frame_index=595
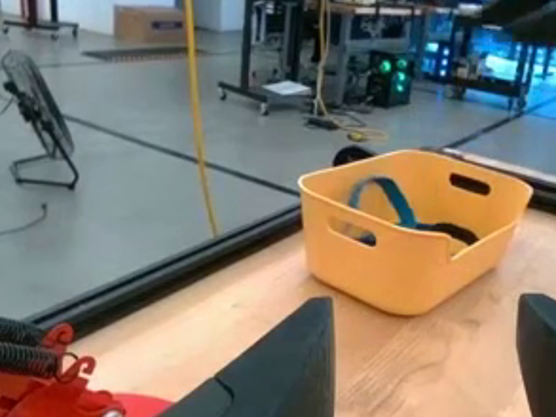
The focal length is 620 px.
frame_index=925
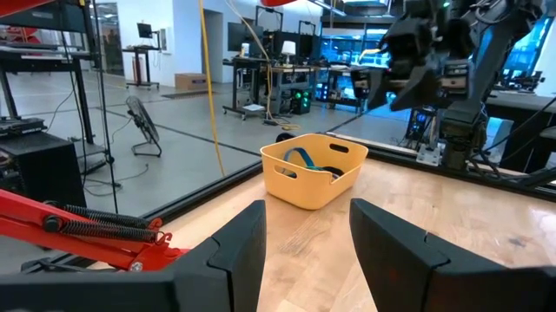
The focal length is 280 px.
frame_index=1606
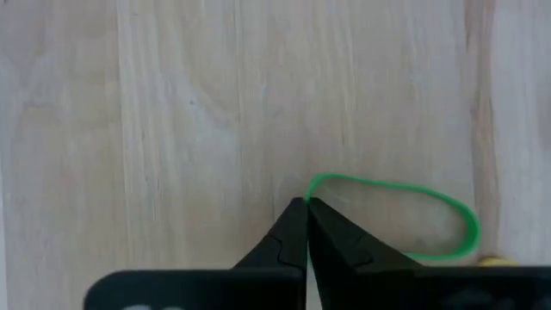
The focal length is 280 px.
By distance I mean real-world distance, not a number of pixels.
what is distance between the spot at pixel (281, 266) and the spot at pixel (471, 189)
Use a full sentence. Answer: In the real scene, the spot at pixel (281, 266) and the spot at pixel (471, 189) are separated by 8.4 cm, point to point.
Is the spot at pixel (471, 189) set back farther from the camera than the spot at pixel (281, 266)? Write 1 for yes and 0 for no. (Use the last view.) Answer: 1
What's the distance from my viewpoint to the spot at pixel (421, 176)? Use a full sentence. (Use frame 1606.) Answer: The distance between the camera and the spot at pixel (421, 176) comes out to 10.2 cm.
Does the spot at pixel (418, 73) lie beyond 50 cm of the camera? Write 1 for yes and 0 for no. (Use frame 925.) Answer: 0
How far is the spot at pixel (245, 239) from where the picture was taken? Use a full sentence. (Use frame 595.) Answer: The distance between the camera and the spot at pixel (245, 239) comes out to 53.9 cm.
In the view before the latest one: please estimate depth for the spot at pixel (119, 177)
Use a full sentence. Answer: The distance between the lens and the spot at pixel (119, 177) is 232.9 cm.
